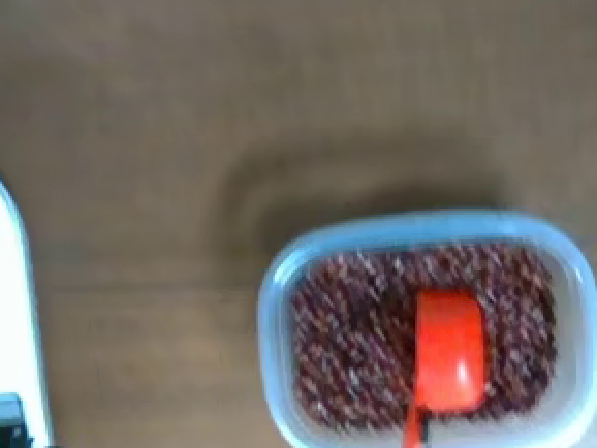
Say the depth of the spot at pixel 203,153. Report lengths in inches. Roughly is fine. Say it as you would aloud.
sixteen inches
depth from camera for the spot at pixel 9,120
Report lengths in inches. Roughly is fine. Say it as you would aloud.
seventeen inches
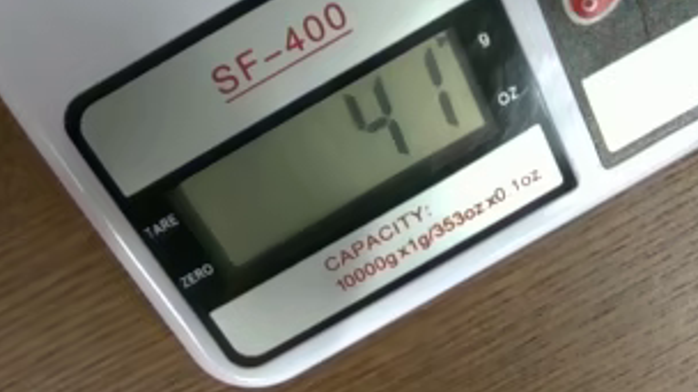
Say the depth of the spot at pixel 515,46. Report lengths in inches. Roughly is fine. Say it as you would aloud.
five inches
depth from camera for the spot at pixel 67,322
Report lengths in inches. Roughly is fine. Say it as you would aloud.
six inches
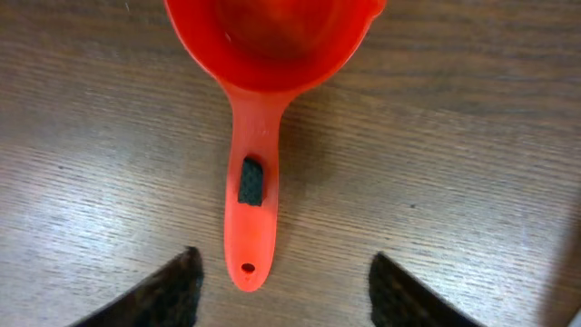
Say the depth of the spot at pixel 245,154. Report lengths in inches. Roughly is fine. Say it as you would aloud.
four inches
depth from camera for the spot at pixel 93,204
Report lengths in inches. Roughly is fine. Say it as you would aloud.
five inches
